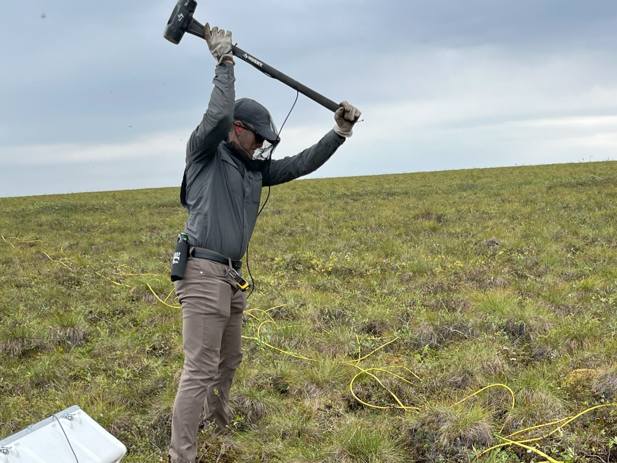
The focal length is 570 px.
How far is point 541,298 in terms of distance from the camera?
317 inches

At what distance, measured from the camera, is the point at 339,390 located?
18.5 feet

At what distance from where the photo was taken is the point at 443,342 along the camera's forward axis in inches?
262

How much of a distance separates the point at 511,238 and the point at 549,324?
5.84 metres

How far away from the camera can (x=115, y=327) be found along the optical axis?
8198mm

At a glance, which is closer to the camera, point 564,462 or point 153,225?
point 564,462

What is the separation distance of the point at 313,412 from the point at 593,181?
771 inches

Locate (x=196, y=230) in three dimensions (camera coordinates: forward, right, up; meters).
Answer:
(4.32, -0.84, 0.00)

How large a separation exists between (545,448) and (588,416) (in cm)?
68

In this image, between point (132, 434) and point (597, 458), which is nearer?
point (597, 458)

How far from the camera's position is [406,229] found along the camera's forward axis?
14502 millimetres

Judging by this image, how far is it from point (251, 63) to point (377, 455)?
335 centimetres

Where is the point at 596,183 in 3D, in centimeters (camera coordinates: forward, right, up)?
(2068, 1067, 177)

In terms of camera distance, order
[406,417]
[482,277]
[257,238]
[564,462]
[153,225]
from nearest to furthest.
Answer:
[564,462], [406,417], [482,277], [257,238], [153,225]

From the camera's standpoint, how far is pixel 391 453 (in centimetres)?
439

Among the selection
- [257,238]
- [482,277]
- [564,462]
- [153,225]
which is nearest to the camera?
[564,462]

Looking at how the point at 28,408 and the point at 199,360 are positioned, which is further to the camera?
the point at 28,408

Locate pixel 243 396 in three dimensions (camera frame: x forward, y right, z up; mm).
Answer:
(5474, -631, -1609)

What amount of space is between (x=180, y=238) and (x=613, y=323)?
5305 mm

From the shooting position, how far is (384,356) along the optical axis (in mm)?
6362

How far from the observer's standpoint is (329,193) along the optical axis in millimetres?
24718

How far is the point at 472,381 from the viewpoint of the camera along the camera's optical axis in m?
5.54

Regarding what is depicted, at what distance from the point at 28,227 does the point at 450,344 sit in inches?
644
